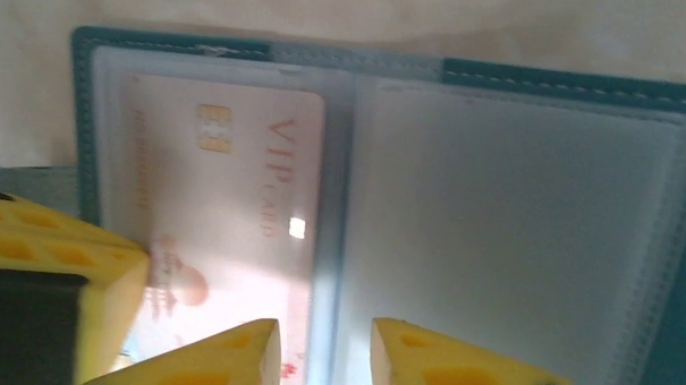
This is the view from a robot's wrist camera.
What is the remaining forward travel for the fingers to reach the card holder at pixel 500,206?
23mm.
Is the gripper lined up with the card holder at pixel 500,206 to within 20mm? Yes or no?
No.
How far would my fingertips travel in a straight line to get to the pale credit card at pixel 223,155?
49mm.
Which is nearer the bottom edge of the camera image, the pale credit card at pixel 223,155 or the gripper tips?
The gripper tips.
